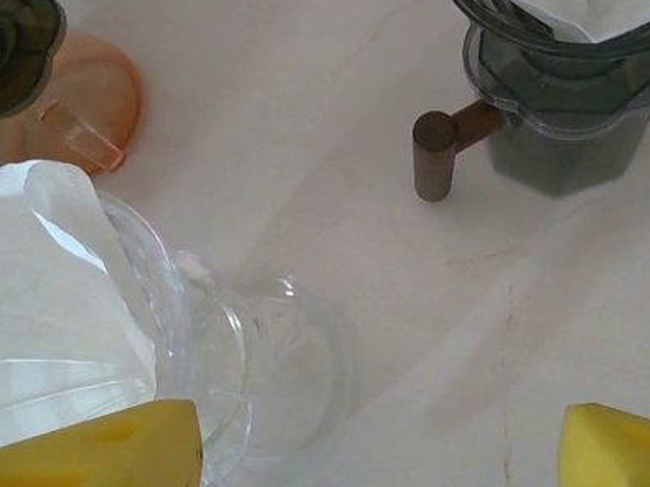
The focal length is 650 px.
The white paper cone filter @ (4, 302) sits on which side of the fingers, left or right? Left.
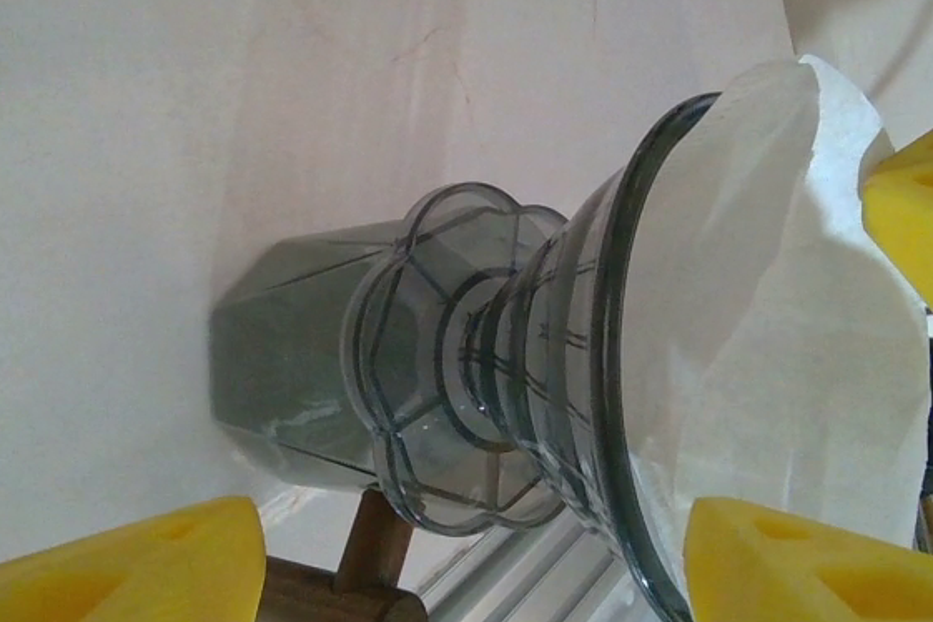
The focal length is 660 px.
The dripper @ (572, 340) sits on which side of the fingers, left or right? Right.
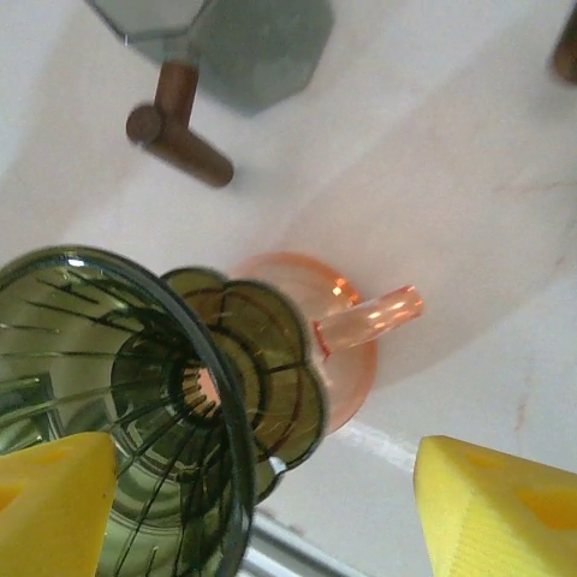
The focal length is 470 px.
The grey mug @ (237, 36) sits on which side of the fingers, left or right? Left.
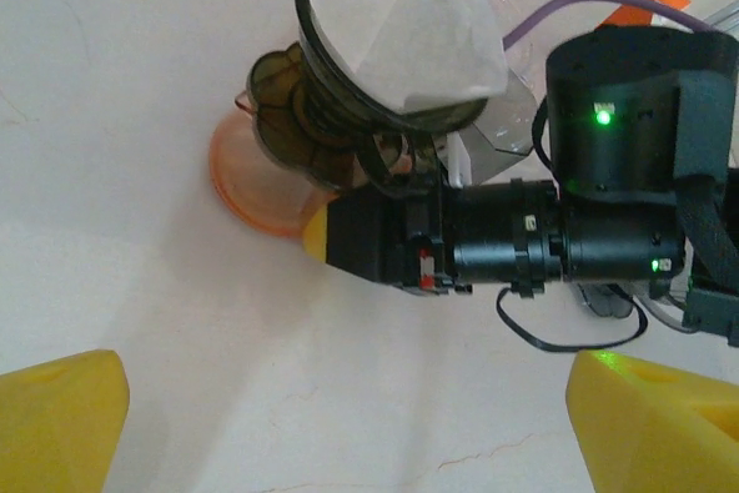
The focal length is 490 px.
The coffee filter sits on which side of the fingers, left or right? Right.
